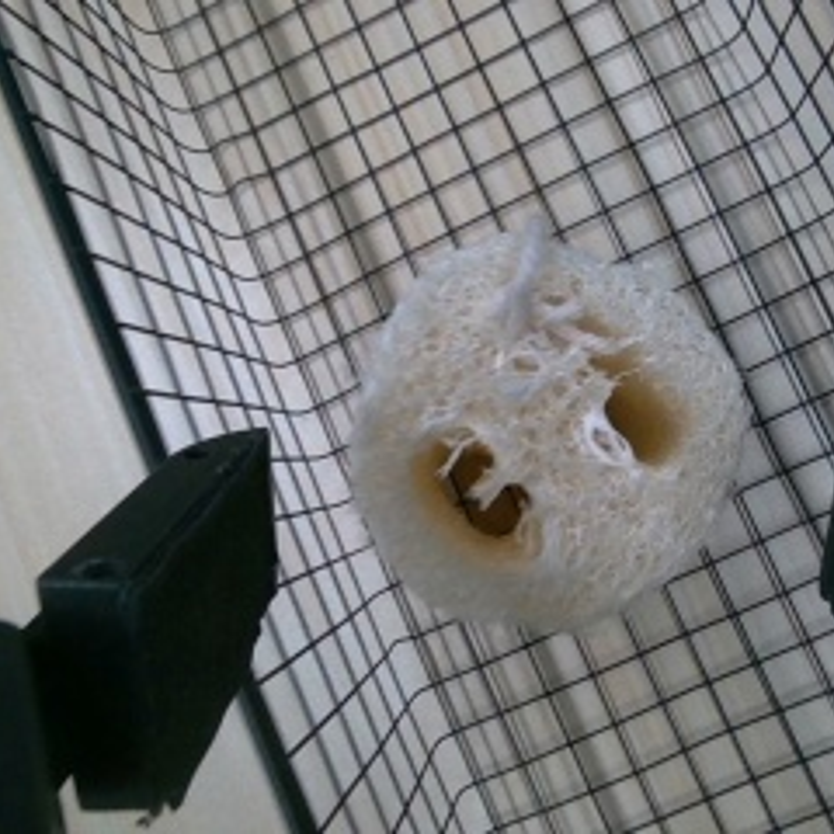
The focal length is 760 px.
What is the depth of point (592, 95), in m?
0.198
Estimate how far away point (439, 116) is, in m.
0.203
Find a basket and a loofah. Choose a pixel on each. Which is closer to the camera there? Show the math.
Basket: at (790, 147), depth: about 19.1 cm
Loofah: at (550, 425), depth: about 11.3 cm
Depths: 11.3 < 19.1
Closer: loofah
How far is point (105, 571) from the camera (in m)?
0.065
